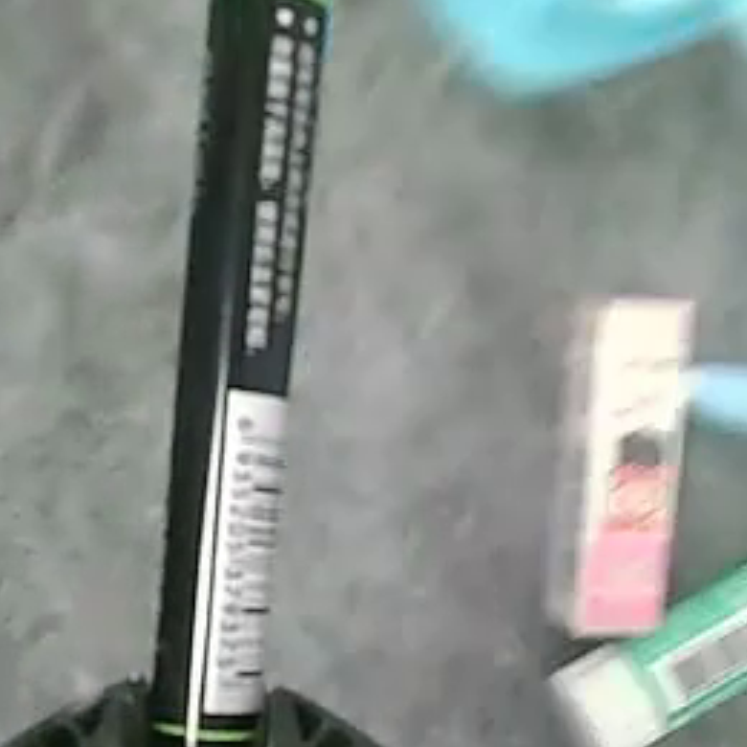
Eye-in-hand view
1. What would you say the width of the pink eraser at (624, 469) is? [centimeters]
2.0 cm
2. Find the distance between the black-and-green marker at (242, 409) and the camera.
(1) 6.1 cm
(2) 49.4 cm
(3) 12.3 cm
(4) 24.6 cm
3
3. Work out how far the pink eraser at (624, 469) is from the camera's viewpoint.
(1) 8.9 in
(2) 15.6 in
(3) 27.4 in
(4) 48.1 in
1
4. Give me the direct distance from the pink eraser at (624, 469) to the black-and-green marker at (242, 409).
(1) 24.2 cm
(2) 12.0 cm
2
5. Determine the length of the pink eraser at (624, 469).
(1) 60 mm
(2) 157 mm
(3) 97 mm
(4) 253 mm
1
